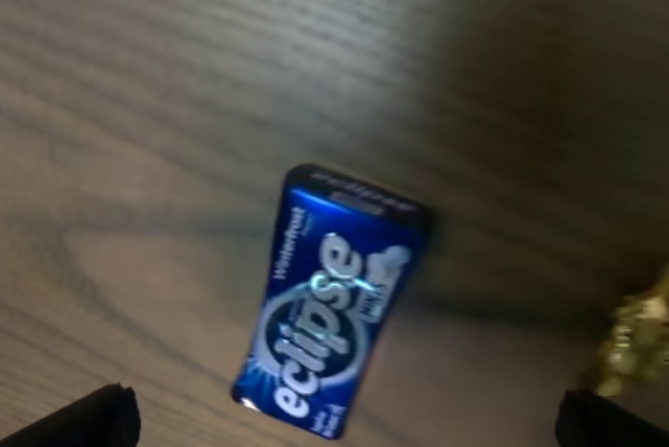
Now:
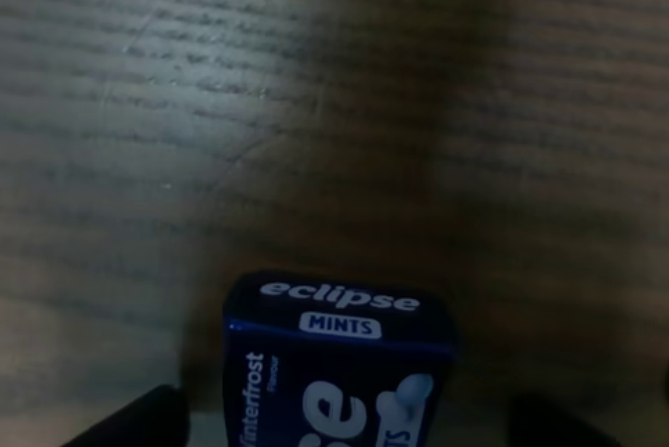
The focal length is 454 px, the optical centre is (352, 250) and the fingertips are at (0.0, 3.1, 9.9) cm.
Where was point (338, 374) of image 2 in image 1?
[349, 233]
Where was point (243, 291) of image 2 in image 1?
[298, 172]
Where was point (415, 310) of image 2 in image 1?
[410, 210]
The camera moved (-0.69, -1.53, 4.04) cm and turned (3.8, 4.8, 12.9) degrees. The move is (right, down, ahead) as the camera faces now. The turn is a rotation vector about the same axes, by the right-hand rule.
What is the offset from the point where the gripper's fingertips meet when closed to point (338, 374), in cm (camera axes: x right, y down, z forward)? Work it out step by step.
Same point in image 1: (349, 233)
Lens distortion: small
Without the rotation = (349, 233) rotated by (-3.8, -4.8, -12.9) degrees = (311, 268)
Shift in y = 268 − 374 = -106 px
Pixels from centre = 268 − 250 = 18 px
Depth = (focal length × move down − pixels from centre × move ahead) ÷ shift = (454 × (-1.53) − 18 × 4.04) ÷ (-106) = (-694.62 − 72.72) ÷ (-106) = -767.34 ÷ (-106) = 7.2 cm
Right of the camera = (x − centre x) × depth ÷ focal length = (338 − 352) × 7.2 ÷ 454 = -0.2 cm
Down from the camera = (y − centre y) × depth ÷ focal length = (374 − 250) × 7.2 ÷ 454 = 2.0 cm
Offset = (right, down, depth) − fingertips = (-0.2, 2.0, 7.2) − (0.0, 3.1, 9.9) = (-0.2, -1.1, -2.7) cm
Between the fingers? no
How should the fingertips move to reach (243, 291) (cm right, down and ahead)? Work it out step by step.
Same point in image 1: (298, 172)
Lens distortion: small
Without the rotation = (298, 172) rotated by (-3.8, -4.8, -12.9) degrees = (247, 220)
Shift in y = 220 − 291 = -71 px
Pixels from centre = 220 − 250 = -30 px
Depth = (focal length × move down − pixels from centre × move ahead) ÷ shift = (454 × (-1.53) − (-30) × 4.04) ÷ (-71) = (-694.62 − (-121.2)) ÷ (-71) = -573.42 ÷ (-71) = 8.1 cm
Right of the camera = (x − centre x) × depth ÷ focal length = (243 − 352) × 8.1 ÷ 454 = -1.9 cm
Down from the camera = (y − centre y) × depth ÷ focal length = (291 − 250) × 8.1 ÷ 454 = 0.7 cm
Offset = (right, down, depth) − fingertips = (-1.9, 0.7, 8.1) − (0.0, 3.1, 9.9) = (-1.9, -2.4, -1.8) cm
Between the fingers? no
